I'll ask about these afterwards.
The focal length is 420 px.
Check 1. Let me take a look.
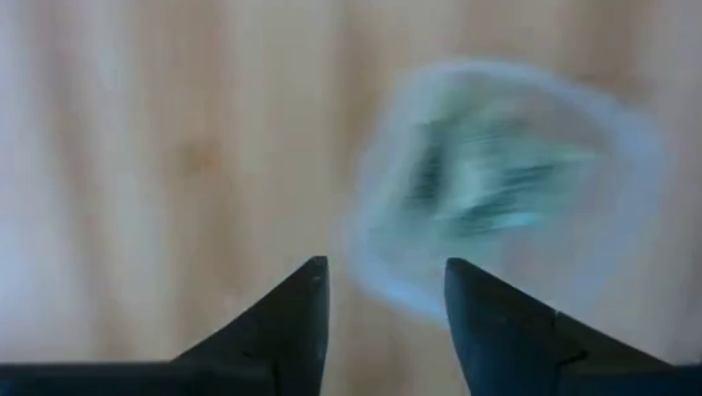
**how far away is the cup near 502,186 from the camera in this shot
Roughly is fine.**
19cm.

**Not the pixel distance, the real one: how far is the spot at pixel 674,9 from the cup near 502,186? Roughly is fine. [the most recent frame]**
10cm.

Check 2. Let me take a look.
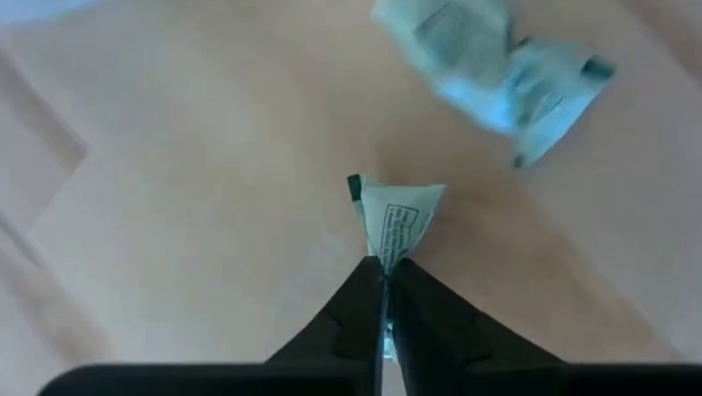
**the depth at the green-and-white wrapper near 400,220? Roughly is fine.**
11cm.

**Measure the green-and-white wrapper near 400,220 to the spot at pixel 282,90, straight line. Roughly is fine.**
5cm.

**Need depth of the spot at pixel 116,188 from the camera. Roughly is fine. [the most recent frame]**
13cm.

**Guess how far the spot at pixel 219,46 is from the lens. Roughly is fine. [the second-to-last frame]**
17cm.

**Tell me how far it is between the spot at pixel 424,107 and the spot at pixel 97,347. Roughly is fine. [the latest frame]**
13cm.

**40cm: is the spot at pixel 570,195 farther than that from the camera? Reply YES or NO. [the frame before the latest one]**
NO.

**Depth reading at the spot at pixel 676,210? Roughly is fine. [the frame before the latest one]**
19cm.

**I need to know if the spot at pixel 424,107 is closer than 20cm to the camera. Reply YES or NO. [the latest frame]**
YES.

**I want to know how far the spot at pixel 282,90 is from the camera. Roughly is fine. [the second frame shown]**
12cm.

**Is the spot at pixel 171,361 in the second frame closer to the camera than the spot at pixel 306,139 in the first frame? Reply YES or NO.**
YES.

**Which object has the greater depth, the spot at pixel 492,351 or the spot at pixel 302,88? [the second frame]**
The spot at pixel 302,88.

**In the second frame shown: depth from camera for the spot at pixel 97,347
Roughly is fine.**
14cm.

